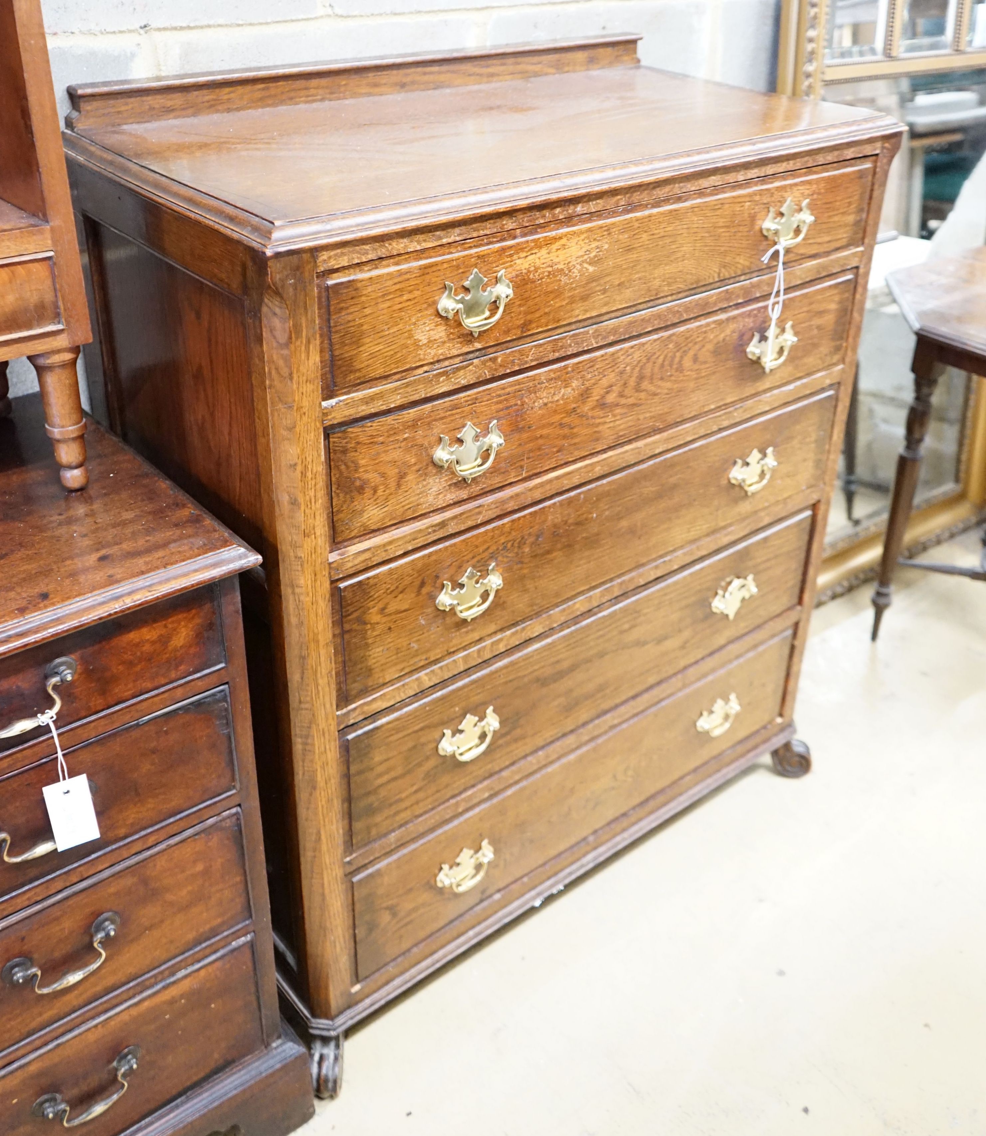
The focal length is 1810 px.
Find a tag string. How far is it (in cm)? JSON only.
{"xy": [777, 283], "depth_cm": 227.5}
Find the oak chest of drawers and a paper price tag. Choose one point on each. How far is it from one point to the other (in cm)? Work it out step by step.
Oak chest of drawers: pixel (488, 450), depth ≈ 204.5 cm
Paper price tag: pixel (71, 812), depth ≈ 185.0 cm
Offset in the image plane ≈ 57.3 cm
Depth offset = 204.5 − 185.0 = 19.5 cm
Total distance = √(offset in the image plane² + depth offset²) = √(57.3² + 19.5²) = 60.5 cm
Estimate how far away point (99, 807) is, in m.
1.88
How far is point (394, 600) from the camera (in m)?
2.05
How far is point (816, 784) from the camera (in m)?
2.85
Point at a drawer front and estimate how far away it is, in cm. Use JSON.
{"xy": [582, 272], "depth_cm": 203.0}
